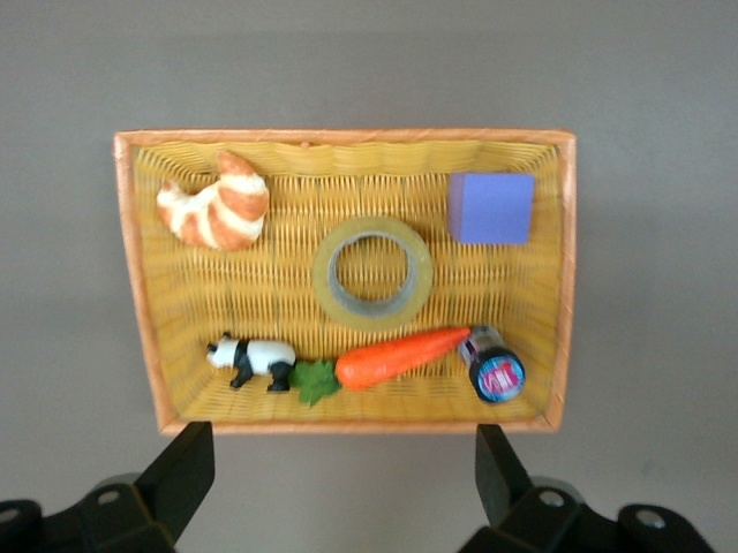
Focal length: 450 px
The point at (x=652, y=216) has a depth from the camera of 45.9 centimeters.
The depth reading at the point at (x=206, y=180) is 43.8 centimeters.
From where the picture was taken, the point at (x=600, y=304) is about 47.9 centimeters away.
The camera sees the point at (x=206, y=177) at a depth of 43.7 centimeters.
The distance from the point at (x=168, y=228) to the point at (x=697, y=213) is 53.1 centimeters.
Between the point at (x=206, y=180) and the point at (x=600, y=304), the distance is 42.9 centimeters.
